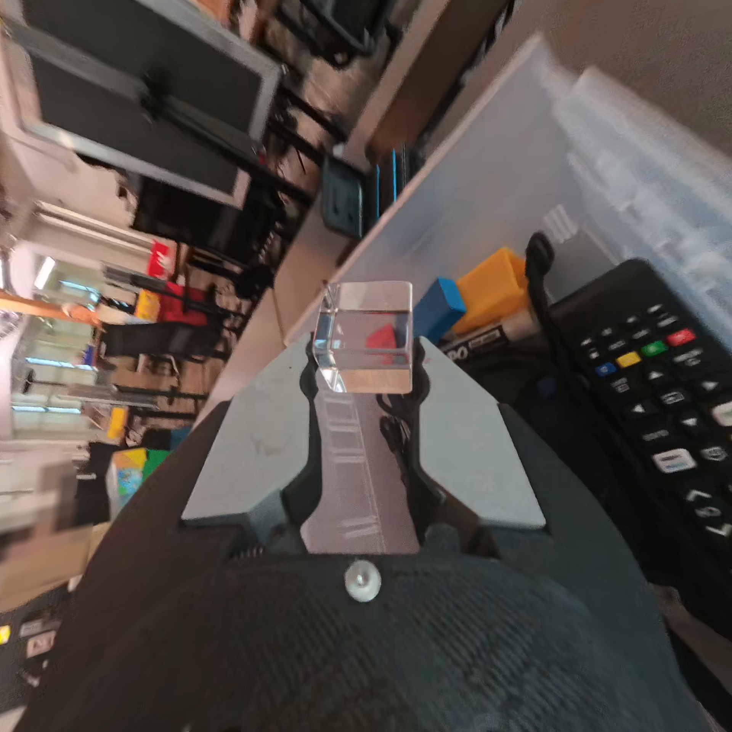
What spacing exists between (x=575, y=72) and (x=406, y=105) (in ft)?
0.64

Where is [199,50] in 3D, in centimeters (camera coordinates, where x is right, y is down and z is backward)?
(-22.8, -43.2, -42.1)

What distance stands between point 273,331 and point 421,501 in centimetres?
50.7

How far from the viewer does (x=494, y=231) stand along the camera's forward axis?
184 millimetres

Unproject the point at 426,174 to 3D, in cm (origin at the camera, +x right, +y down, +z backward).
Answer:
(3.0, -9.5, -15.3)

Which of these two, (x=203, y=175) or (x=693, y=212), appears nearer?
(x=693, y=212)

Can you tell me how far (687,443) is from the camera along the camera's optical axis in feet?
0.39

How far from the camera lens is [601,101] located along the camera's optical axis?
0.315ft

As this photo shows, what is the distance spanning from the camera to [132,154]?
0.50m

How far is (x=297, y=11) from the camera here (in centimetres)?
155.3

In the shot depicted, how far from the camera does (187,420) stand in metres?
4.12

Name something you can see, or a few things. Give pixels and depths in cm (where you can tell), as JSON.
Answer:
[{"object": "open plastic bin", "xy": [515, 158], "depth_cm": 15.0}, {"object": "clear glass cube", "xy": [366, 336]}]

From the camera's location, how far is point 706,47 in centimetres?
15.8

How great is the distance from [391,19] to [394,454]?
265.8cm

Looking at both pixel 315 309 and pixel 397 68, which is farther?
pixel 397 68

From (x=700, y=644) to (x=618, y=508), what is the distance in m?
0.05

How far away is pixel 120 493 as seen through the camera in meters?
0.72

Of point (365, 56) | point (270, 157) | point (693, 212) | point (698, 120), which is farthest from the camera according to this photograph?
point (270, 157)
